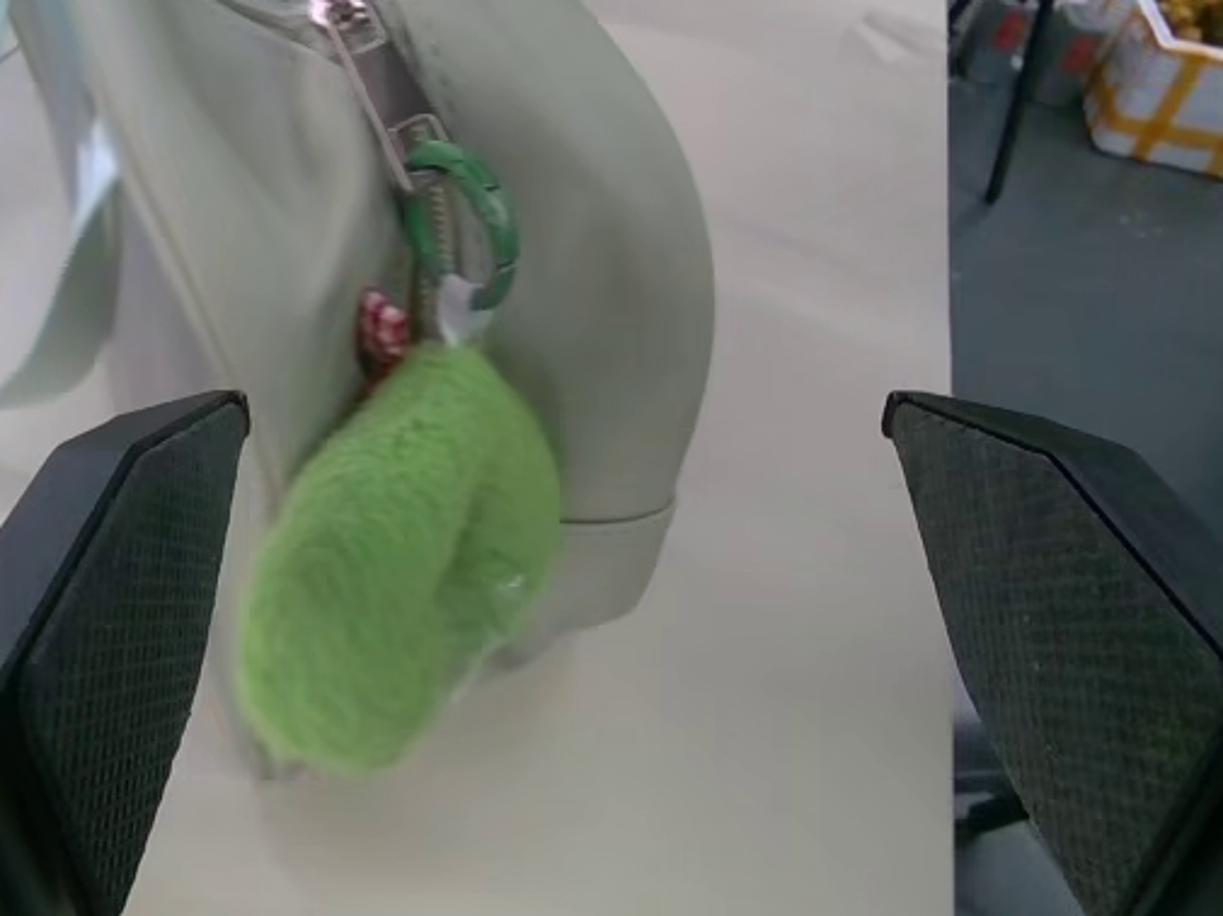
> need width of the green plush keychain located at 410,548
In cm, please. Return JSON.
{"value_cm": 5.7}
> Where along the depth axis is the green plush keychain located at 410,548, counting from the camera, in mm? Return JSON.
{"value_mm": 120}
